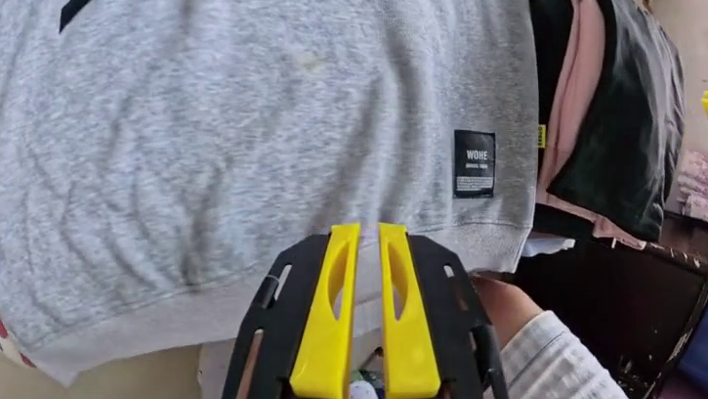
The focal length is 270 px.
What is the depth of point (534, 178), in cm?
29.3
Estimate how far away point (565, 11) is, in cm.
22.0
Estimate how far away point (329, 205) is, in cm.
21.9
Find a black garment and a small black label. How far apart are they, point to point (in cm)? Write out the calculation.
Black garment: at (550, 5), depth ≈ 23.0 cm
Small black label: at (475, 155), depth ≈ 28.3 cm
Gap across the image ≈ 22.3 cm
Depth gap = 28.3 - 23.0 = 5.3 cm
Total distance = √(gap across the image² + depth gap²) = √(22.3² + 5.3²) = 22.9 cm
